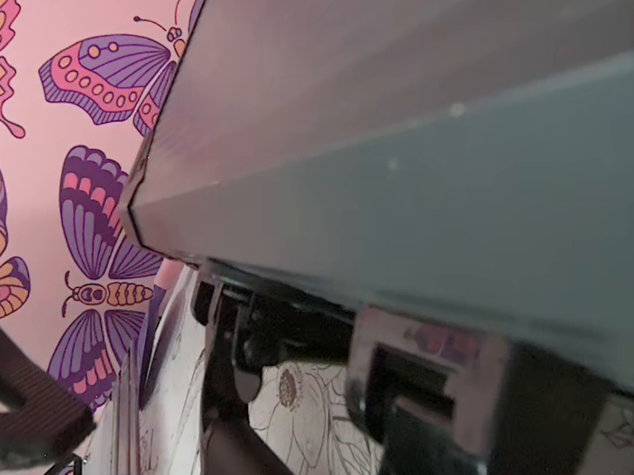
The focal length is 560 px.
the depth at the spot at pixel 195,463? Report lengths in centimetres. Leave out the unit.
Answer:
37.3
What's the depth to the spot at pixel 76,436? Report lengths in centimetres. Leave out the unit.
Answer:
12.5
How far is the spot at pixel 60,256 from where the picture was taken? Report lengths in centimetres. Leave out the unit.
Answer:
64.9
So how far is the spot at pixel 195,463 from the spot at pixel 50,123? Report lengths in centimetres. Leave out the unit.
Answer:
40.7
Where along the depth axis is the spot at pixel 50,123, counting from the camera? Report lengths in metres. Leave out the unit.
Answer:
0.603
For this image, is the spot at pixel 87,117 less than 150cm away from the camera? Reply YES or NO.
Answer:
YES
